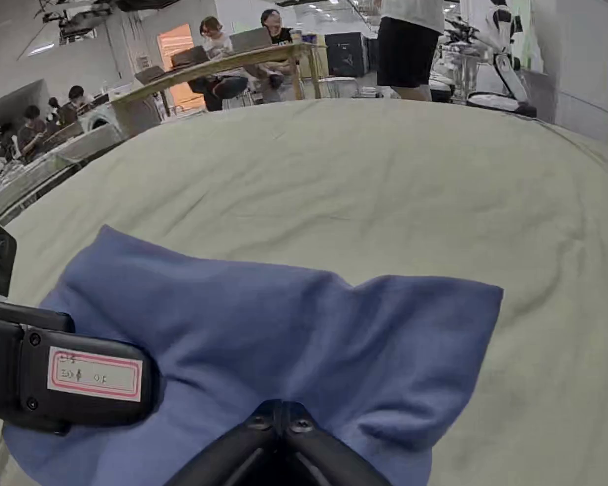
### Does the surface at x=410, y=197 sit beyond the 0.5m mark from the camera? Reply YES or NO.
NO.

### How far is the surface at x=231, y=71 from me, looking through this camera? Reply in plain English.
Roughly 2.35m.

### What distance separates the surface at x=60, y=166 from the camera? Reply in plain English.
It's about 1.29m away.

### Estimate how far from the lens the surface at x=226, y=221 is. Reply in plain English.
The camera is 0.28m from the surface at x=226, y=221.

### What depth does the camera see the surface at x=367, y=237 at? Reply in plain English.
Estimated at 0.23m.

### I want to know how far the surface at x=115, y=101 is from the camera. Reply in plain English.
Somewhere near 1.89m.

